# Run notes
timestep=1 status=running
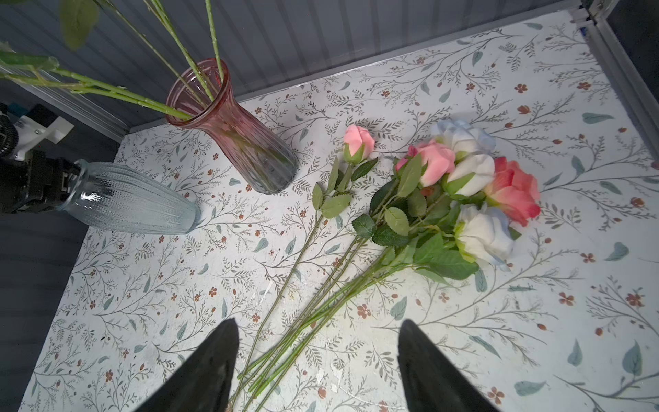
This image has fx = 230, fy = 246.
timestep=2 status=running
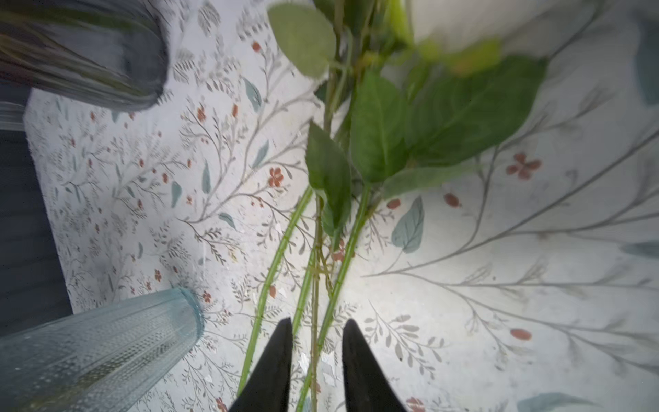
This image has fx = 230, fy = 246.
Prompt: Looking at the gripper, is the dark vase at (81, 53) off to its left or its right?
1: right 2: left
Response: 2

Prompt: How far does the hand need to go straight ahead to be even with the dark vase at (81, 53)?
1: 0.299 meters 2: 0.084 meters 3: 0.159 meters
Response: 3

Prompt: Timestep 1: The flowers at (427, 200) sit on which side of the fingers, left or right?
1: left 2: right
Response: 2

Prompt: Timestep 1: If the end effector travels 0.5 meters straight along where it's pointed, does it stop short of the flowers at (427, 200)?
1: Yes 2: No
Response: 2

